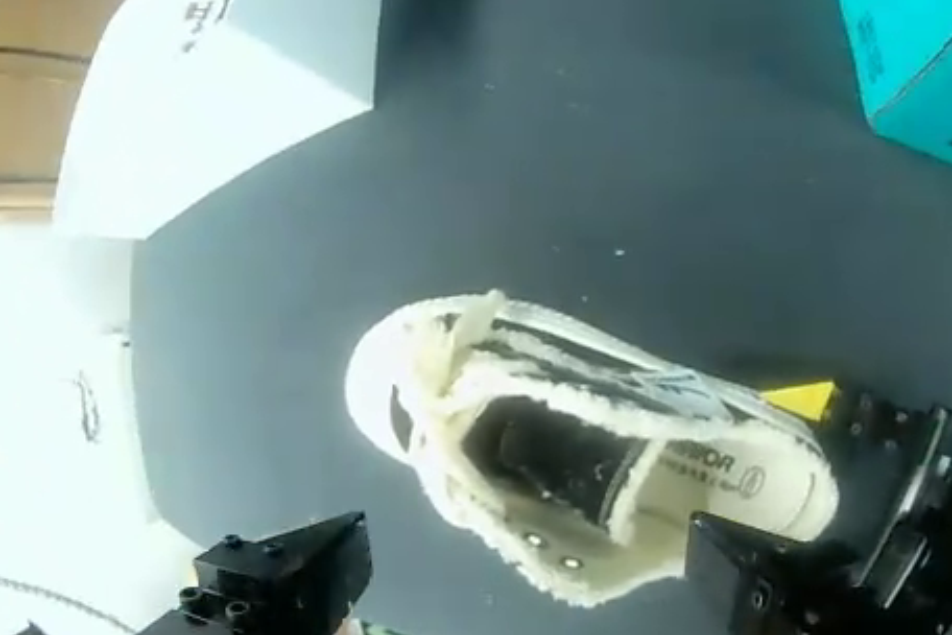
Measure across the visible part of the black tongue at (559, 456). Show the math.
True size ≈ 6.3 cm
Edge pixels: (479, 421), (616, 482)
Size in pixels = sqrt((616 - 479)^2 + (482 - 421)^2) = 150 px
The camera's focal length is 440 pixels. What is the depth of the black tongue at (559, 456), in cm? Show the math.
Depth = focal length * true size / size in pixels = 440 * 6.3 / 150 = 18.5 cm
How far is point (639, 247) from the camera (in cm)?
22.3
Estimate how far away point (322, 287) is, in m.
0.279
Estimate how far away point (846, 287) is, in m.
0.193
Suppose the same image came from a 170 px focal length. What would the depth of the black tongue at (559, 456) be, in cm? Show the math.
Depth = focal length * true size / size in pixels = 170 * 6.3 / 150 = 7.1 cm
